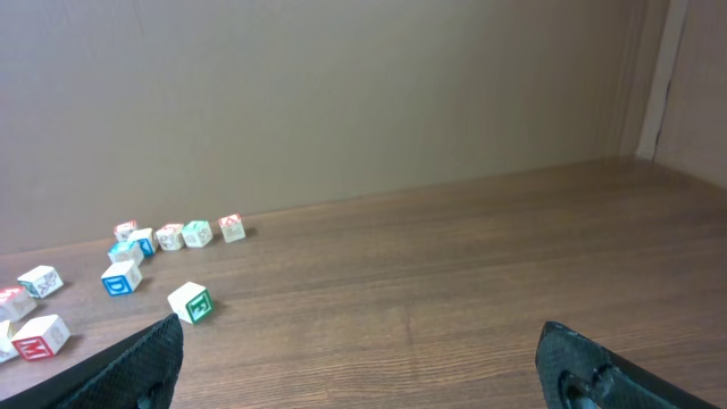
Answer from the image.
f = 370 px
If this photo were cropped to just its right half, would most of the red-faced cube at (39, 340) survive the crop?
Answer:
no
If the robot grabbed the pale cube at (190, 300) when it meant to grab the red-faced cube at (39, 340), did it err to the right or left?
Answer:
right
